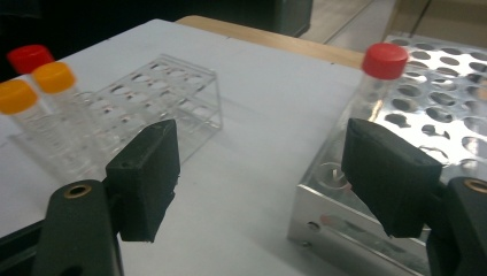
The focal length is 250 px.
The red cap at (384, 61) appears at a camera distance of 5.0 inches.
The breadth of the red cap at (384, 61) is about 0.8 inches.
